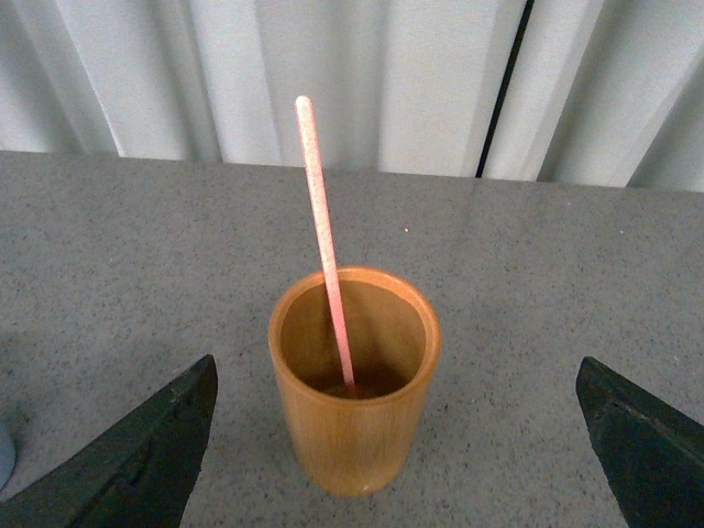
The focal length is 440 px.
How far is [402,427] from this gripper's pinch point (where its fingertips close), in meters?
0.12

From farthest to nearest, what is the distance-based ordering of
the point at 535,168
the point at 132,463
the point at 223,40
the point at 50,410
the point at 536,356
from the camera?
1. the point at 535,168
2. the point at 223,40
3. the point at 536,356
4. the point at 50,410
5. the point at 132,463

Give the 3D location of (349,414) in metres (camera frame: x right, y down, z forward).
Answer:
(-0.002, 0.061, 0.185)

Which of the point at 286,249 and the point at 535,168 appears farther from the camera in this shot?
the point at 535,168

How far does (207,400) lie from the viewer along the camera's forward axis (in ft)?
0.31

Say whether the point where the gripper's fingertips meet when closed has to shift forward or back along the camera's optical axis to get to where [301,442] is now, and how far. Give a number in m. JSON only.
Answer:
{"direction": "forward", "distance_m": 0.135}

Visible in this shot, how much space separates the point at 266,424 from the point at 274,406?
1.4 centimetres

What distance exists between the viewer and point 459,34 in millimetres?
401

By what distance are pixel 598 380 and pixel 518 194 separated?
45.0 centimetres

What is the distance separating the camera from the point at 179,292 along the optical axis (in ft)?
1.27

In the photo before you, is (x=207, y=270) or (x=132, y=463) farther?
(x=207, y=270)

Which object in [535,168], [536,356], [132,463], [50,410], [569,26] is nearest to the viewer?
[132,463]

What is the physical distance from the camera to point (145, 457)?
7.3 cm

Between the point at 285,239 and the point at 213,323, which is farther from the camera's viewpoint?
the point at 285,239

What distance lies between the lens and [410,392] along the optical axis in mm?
183

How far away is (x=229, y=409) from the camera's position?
312 millimetres

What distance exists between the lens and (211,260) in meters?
0.41

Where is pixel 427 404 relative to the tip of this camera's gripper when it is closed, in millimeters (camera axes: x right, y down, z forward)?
(46, 76, 218)

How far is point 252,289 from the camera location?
39.1 centimetres

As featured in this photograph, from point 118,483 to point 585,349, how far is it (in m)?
0.37

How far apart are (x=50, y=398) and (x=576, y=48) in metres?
0.54

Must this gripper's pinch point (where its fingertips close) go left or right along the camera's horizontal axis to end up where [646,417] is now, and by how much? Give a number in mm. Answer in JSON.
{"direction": "right", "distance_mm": 45}

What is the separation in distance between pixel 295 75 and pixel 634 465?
449 millimetres

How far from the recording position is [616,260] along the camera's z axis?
435 millimetres

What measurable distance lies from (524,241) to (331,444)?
1.058 feet

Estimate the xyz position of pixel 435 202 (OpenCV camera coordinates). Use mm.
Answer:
(91, -74, 487)

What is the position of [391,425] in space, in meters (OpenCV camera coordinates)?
(0.017, 0.071, 0.200)
